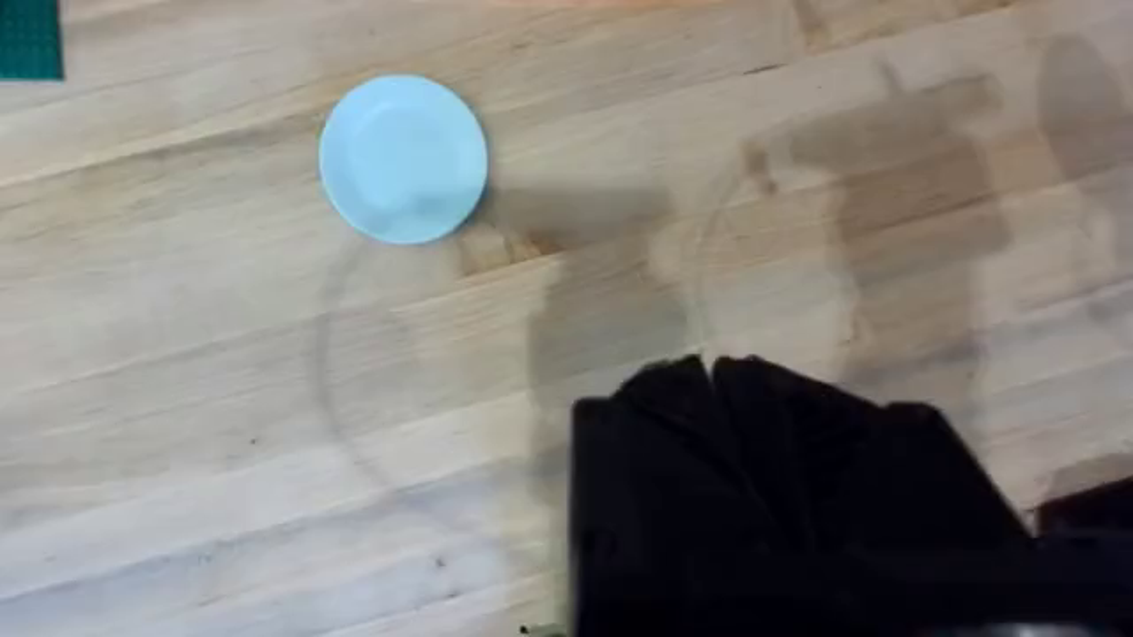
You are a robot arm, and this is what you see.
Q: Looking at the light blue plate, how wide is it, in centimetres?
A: 11.6
